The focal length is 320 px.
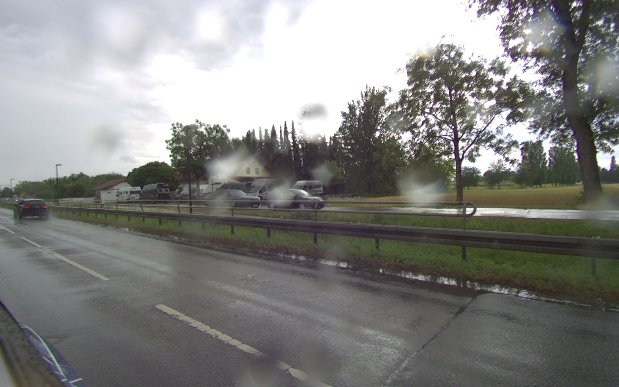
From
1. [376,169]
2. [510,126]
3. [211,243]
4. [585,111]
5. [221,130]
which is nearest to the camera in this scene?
[211,243]

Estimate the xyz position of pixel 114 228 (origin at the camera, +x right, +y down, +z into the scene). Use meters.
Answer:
(-9.85, 1.81, 16.65)

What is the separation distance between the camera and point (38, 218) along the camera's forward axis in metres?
23.0

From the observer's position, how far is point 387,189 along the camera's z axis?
39175 millimetres

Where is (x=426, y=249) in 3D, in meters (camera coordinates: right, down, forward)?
(3.08, 1.41, 8.15)

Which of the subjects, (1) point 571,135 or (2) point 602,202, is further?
(1) point 571,135

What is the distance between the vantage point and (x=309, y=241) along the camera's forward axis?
9.34m

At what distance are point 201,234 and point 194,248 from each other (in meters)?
1.11

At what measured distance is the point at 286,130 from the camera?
67342 mm

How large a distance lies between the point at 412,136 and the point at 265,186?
55.4 feet

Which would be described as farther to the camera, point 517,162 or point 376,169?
point 376,169

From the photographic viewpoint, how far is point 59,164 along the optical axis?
128ft

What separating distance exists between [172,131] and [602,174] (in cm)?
3881

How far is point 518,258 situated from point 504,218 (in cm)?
733

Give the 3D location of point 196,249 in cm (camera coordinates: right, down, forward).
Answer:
(-429, 218, 1274)

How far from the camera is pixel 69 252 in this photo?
8801mm

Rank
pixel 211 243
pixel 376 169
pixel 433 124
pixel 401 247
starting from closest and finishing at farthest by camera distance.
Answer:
1. pixel 401 247
2. pixel 211 243
3. pixel 433 124
4. pixel 376 169

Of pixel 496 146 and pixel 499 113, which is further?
pixel 496 146

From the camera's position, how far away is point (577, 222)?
454 inches

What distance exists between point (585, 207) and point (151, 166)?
5673 centimetres

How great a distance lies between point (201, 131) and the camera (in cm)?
4005

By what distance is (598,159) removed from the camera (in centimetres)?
1811

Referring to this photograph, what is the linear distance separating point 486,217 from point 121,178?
81111 mm
